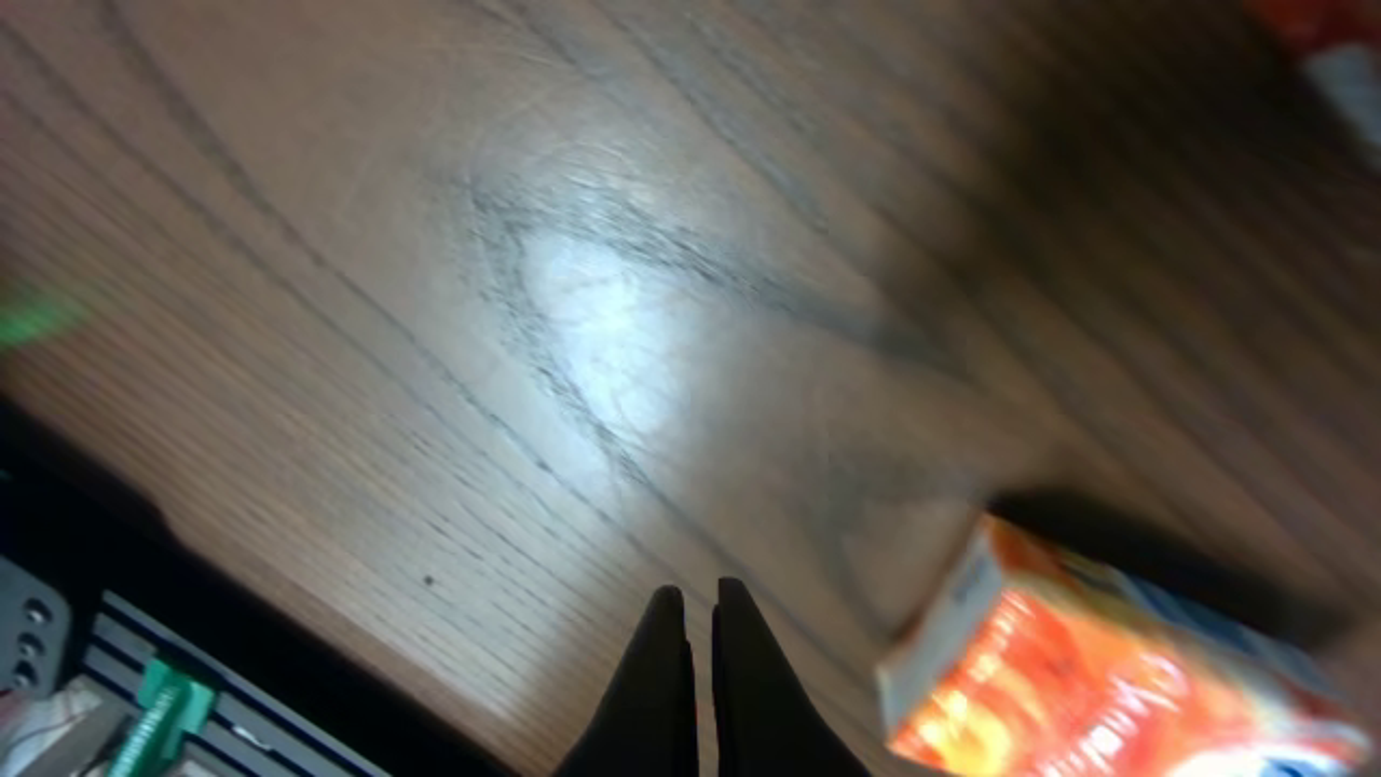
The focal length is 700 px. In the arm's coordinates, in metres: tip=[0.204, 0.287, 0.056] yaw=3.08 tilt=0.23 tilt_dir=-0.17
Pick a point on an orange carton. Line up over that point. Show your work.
Orange carton: at (1067, 676)
Spot straight below the gripper: (756, 423)
Error right in the picture ≈ 0.065 m
Error up in the picture ≈ -0.033 m
Picture right, in the arm's axes = (cos(yaw), sin(yaw)) = (cos(3.08), sin(3.08)) = (-0.998, 0.062)
Picture up, in the arm's axes = (-sin(yaw), cos(yaw)) = (-0.062, -0.998)
Move = error right · picture right + error up · picture up = 0.065 · (-0.998, 0.062) + (-0.033) · (-0.062, -0.998) = (-0.063, 0.037) m
New position = tip + move = (0.204, 0.287) + (-0.063, 0.037) = (0.141, 0.324) m
Length of the move = √((-0.063)² + 0.037²) = 0.073 m
Lined up before the move (within 0.02 m)? 0.073 ≥ 0.02, so no
